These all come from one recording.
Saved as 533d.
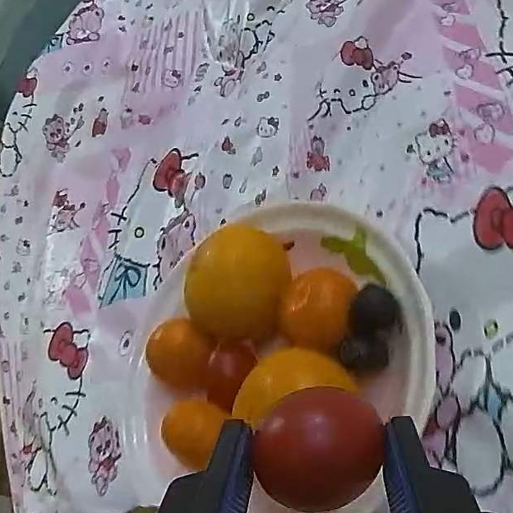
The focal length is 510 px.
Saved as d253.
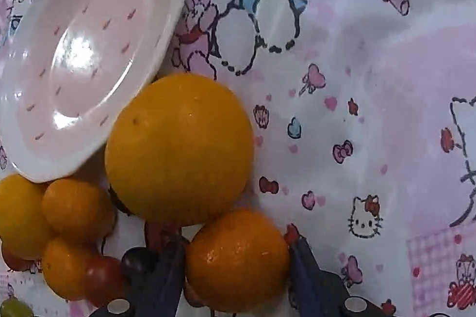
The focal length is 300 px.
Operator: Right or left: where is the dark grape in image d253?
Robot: left
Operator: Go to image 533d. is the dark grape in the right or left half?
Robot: right
